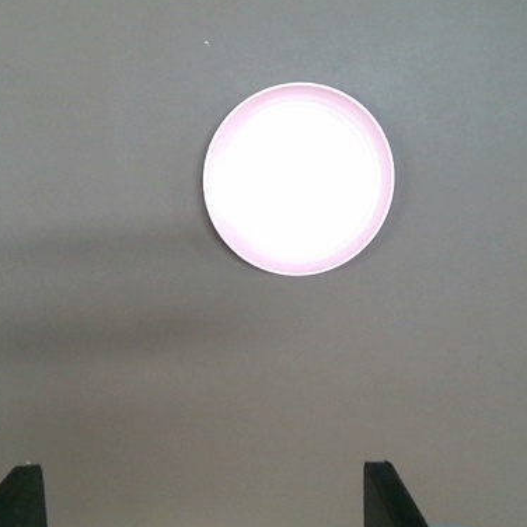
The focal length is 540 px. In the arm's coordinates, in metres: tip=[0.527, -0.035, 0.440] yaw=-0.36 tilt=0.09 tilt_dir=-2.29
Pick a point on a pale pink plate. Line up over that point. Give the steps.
Pale pink plate: at (297, 174)
Spot straight below the gripper: (239, 250)
Error right in the image ≈ 0.062 m
Error up in the image ≈ 0.080 m
Image right, in the arm's axes = (cos(yaw), sin(yaw)) = (cos(-0.36), sin(-0.36)) = (0.936, -0.352)
Image up, in the arm's axes = (-sin(yaw), cos(yaw)) = (0.352, 0.936)
Move = error right × image right + error up × image up = 0.062 × (0.936, -0.352) + 0.080 × (0.352, 0.936) = (0.086, 0.053) m
Target = tip + move = (0.527, -0.035) + (0.086, 0.053) = (0.613, 0.018) m
Length of the move = √(0.086² + 0.053²) = 0.101 m
Lined up before moving (within 0.02 m)? 0.101 ≥ 0.02, so no
